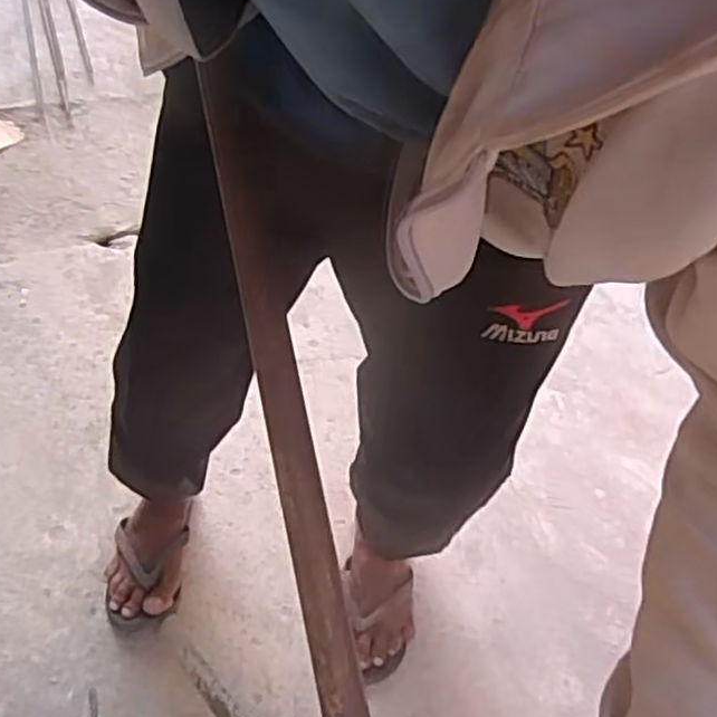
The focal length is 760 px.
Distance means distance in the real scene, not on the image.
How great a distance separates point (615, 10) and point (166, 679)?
0.975 m

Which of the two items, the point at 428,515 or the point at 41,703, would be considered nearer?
the point at 428,515

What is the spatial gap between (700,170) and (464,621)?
983mm

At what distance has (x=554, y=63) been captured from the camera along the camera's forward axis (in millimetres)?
162

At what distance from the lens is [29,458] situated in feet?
3.613

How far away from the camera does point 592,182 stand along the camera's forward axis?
236 mm

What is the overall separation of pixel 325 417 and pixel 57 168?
2.836 ft

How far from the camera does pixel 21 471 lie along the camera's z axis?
42.65 inches

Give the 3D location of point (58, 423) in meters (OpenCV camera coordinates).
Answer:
(-0.479, 0.101, 1.149)

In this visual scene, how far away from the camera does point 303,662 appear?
99.6 centimetres

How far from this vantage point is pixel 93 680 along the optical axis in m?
0.922

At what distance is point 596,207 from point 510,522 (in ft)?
3.315

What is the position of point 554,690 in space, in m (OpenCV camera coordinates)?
(0.235, 0.417, 1.058)

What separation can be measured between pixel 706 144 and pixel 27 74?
6.477 feet

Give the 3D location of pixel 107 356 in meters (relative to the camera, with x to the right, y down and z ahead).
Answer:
(-0.434, -0.005, 1.249)

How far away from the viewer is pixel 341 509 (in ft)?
3.761

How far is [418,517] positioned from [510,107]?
23.82 inches

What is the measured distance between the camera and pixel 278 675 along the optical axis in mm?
987

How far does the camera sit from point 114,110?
1.767m
